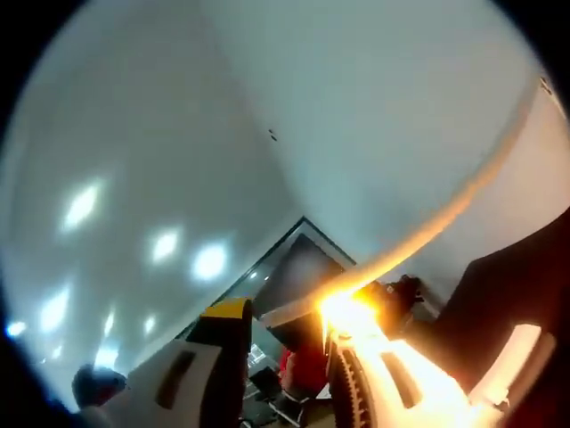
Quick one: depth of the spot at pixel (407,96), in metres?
0.445 m or so.

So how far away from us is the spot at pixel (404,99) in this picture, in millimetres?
It's 463 mm away.

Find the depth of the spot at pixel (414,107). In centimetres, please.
Close to 45.5 cm.

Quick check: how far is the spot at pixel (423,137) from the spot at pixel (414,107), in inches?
approx 4.9 in

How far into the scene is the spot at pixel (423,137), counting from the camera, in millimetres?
Looks like 519 mm.

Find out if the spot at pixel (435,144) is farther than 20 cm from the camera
Yes

